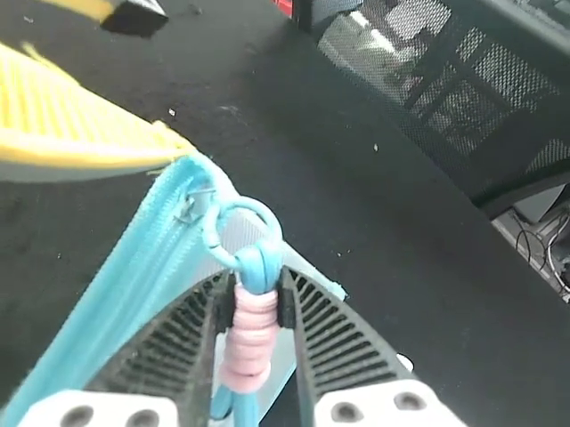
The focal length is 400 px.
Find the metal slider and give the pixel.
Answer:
[190,210]

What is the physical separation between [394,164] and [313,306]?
1.277ft

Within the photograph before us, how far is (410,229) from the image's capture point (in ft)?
1.403

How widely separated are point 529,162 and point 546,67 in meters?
0.118

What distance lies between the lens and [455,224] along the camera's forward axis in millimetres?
451

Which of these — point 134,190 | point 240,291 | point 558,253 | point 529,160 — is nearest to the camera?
point 240,291

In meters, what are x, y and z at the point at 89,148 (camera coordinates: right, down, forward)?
(-0.045, -0.014, 0.096)

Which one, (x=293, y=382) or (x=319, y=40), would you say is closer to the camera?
(x=293, y=382)

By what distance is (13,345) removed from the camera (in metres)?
0.273

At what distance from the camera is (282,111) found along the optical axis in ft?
1.504

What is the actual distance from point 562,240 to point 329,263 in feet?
4.048

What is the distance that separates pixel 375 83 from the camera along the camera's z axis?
552 millimetres

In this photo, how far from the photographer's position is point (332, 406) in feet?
0.248

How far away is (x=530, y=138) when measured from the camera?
0.441 metres

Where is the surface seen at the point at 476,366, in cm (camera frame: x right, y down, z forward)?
(17.9, 14.5, 36.9)

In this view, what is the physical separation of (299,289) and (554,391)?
388mm

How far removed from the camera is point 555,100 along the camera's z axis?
0.391 metres

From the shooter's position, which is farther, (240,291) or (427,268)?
(427,268)

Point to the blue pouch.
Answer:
[134,277]
